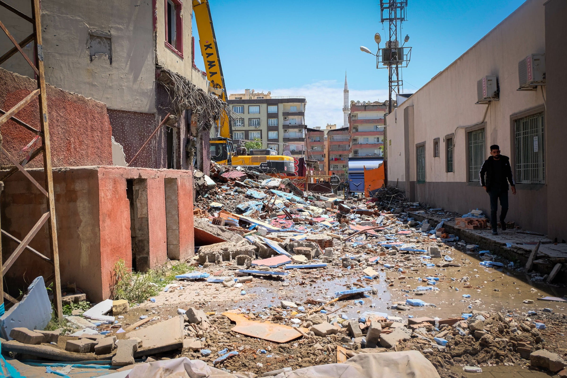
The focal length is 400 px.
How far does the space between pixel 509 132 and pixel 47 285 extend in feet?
33.5

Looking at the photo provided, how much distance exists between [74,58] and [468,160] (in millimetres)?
12108

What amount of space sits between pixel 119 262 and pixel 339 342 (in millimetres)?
3313

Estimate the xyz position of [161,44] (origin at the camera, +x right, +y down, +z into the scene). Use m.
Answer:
(-3.71, -4.42, 12.29)

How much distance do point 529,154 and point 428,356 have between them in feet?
24.1

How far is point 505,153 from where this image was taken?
10203mm

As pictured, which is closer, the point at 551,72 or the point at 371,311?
the point at 371,311

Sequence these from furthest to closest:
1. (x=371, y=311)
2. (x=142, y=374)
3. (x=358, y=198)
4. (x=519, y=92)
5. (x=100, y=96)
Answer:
(x=358, y=198), (x=100, y=96), (x=519, y=92), (x=371, y=311), (x=142, y=374)

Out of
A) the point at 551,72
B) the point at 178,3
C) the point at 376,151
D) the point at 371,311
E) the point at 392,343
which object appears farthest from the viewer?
the point at 376,151

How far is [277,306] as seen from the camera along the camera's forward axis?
543 centimetres

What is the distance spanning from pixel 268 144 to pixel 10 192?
67.0 metres

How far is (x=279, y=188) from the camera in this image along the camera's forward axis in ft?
66.2

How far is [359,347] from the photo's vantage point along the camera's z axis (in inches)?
155

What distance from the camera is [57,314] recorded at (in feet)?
15.3

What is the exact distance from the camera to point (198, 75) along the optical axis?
15.4 meters

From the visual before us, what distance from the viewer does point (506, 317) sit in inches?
178

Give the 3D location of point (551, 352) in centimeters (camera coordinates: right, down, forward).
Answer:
(246, 149, 369)

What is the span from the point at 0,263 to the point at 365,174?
85.7 ft

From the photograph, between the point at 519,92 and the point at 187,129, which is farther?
the point at 187,129

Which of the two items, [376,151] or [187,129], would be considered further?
[376,151]

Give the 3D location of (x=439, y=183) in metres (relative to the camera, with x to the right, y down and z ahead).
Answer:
(6.16, -0.22, 15.95)

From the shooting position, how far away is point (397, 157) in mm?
23531

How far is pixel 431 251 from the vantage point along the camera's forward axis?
8.69m
